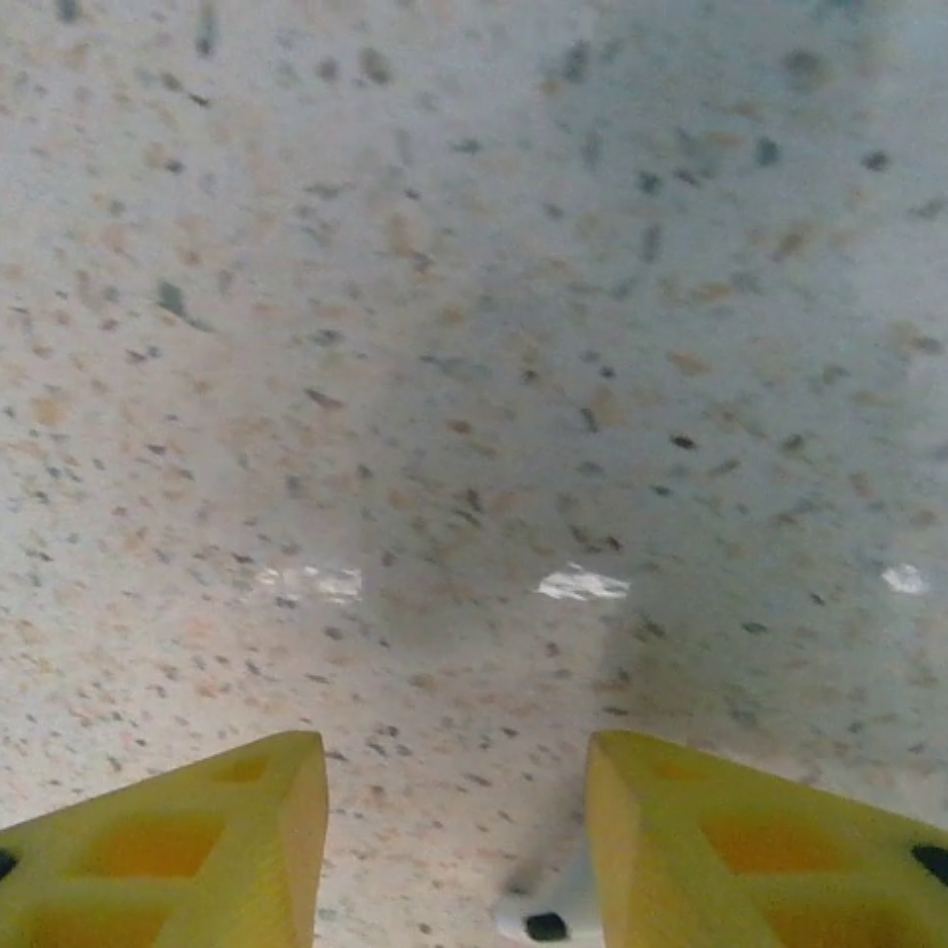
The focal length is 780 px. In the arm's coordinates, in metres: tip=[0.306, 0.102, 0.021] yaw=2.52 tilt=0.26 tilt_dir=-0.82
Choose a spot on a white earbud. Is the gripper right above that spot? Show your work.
White earbud: at (550, 915)
Where the gripper would land: (476, 708)
Error right in the image ≈ 0.012 m
Error up in the image ≈ -0.038 m
Image right, in the arm's axes = (cos(yaw), sin(yaw)) = (cos(2.52), sin(2.52)) = (-0.813, 0.582)
Image up, in the arm's axes = (-sin(yaw), cos(yaw)) = (-0.582, -0.813)
Move = error right × image right + error up × image up = 0.012 × (-0.813, 0.582) + (-0.038) × (-0.582, -0.813) = (0.012, 0.038) m
Goal = tip + move = (0.306, 0.102) + (0.012, 0.038) = (0.318, 0.140) m
Length of the move = √(0.012² + 0.038²) = 0.040 m
Lined up (within 0.02 m)? 0.040 ≥ 0.02, so no
